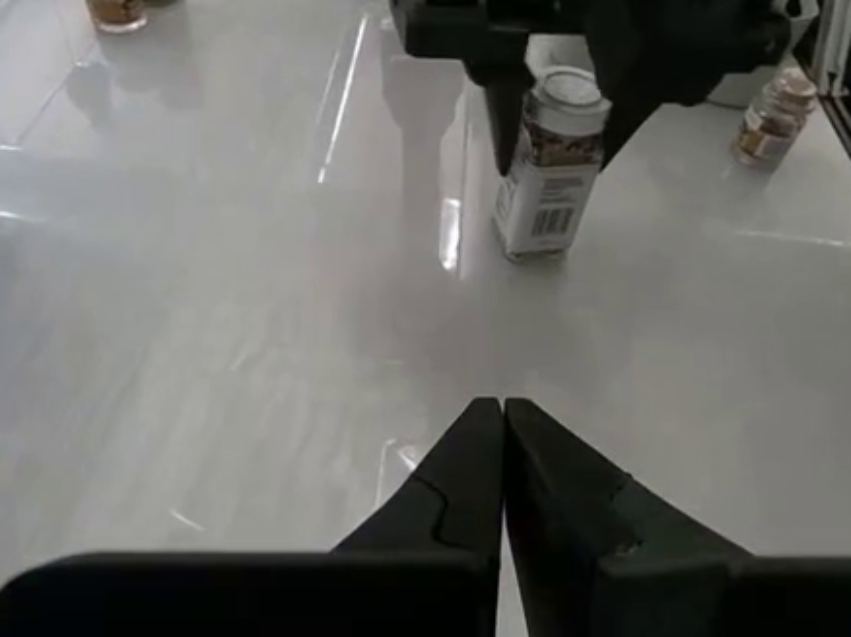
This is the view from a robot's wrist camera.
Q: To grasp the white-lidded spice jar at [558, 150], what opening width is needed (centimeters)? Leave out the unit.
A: 4.6
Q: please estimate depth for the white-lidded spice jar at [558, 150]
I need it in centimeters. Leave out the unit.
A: 32.0
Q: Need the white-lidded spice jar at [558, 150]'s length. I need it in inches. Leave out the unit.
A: 4.3
